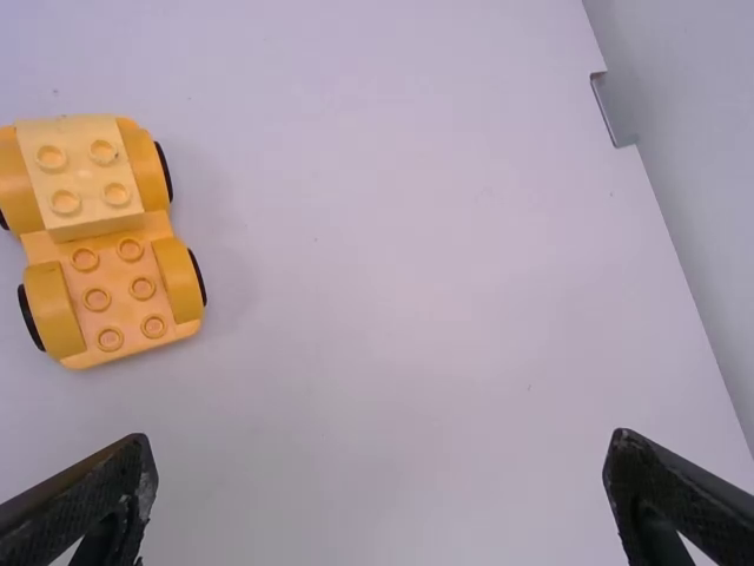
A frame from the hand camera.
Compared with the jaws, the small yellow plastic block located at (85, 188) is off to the left.
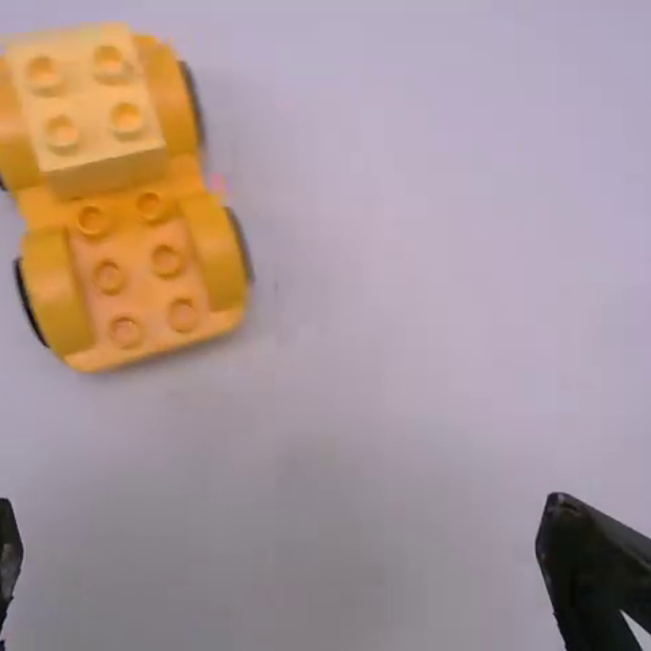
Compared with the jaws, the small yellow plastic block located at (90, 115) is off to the left.
